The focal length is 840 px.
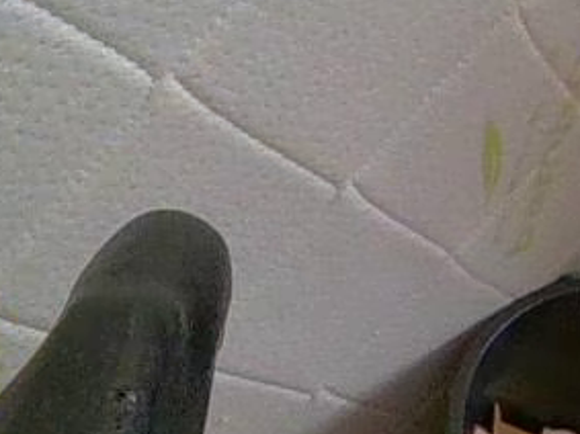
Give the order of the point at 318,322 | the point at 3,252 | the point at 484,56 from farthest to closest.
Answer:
the point at 318,322 > the point at 484,56 > the point at 3,252

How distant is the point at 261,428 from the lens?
0.452 meters

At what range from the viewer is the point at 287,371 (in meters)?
0.431

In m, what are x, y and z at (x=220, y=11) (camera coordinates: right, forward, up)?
(-0.023, 0.278, 0.068)

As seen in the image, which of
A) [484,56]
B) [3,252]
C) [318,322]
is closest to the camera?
[3,252]

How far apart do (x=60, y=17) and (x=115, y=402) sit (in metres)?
0.211

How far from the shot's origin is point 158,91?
28.7cm

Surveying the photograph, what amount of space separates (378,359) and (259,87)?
0.700ft

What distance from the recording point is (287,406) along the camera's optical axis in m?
0.451

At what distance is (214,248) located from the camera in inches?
3.93

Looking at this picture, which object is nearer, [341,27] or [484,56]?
[341,27]

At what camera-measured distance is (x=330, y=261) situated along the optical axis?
15.34 inches

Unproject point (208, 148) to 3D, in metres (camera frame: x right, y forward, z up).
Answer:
(-0.030, 0.313, 0.025)

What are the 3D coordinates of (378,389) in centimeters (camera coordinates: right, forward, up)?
(5.2, 48.6, -10.4)

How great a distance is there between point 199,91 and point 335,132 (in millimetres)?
67

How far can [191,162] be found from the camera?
0.314m

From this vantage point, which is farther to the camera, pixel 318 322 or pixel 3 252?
pixel 318 322

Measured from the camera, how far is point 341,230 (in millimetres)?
379

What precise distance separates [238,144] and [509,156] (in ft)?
0.509

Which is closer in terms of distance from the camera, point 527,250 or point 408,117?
point 408,117

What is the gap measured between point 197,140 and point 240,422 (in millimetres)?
190

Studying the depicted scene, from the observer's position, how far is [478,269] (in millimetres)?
456

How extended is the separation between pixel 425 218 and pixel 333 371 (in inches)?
4.16
